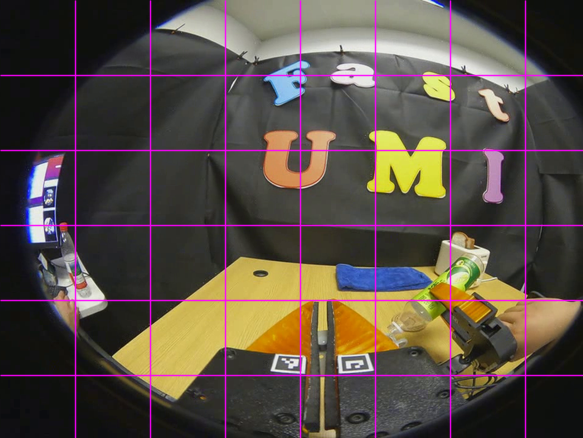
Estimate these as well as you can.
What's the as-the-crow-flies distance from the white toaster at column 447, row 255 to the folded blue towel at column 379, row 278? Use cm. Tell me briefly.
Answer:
Straight line: 28.3 cm.
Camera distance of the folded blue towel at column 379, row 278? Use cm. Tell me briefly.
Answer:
About 57.1 cm.
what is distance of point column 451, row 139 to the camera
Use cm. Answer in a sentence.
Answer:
That's 56.7 cm.
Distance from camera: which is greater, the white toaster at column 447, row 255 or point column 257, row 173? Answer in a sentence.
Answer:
That would be point column 257, row 173.
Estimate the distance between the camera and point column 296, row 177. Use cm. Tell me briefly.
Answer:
77.6 cm or so.
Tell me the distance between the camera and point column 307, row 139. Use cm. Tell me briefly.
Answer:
Looks like 77.3 cm.
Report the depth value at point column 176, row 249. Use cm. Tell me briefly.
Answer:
Around 72.1 cm.
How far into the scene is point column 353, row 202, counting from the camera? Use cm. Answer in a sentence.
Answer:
I'd estimate 71.1 cm.
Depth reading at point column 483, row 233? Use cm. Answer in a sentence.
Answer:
It's roughly 53.9 cm from the lens.
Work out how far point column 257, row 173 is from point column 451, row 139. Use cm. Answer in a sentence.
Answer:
It's about 88.9 cm.
